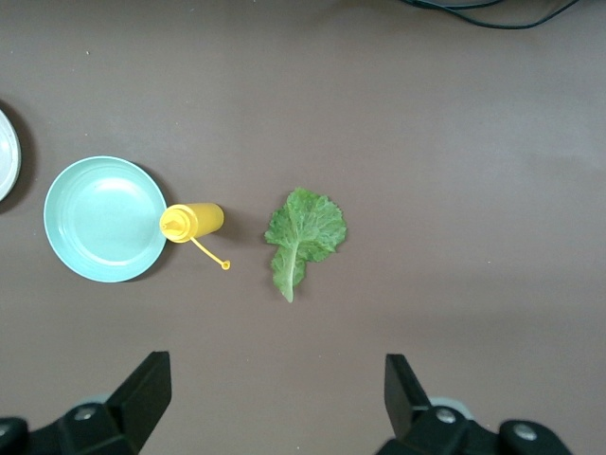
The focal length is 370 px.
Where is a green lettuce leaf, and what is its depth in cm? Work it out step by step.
Location: (308, 227)
Edges: (272, 268), (330, 201)
Apparent size = √((330 − 272)² + (268 − 201)²) = 89 px
True size ≈ 14.0 cm
Depth = focal length × true size ÷ apparent size = 370 × 14.0 ÷ 89 = 58.2 cm
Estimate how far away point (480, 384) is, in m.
0.607
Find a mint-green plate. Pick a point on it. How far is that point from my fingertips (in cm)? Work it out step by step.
Where the fingertips would meet: pixel (281, 362), depth ≈ 16.4 cm
Mint-green plate: pixel (104, 206), depth ≈ 58.7 cm
Ahead = object depth − fingertip depth = 58.7 − 16.4 = 42.3 cm
Right of the fingertips ≈ -31.3 cm
Down from the fingertips ≈ -9.7 cm
Total distance = √(ahead² + right² + down²) = √(42.3² + (-31.3)² + (-9.7)²) = 53.5 cm
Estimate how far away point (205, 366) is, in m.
0.616
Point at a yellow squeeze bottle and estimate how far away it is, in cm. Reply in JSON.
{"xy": [184, 222], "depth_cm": 43.9}
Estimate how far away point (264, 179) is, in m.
0.583
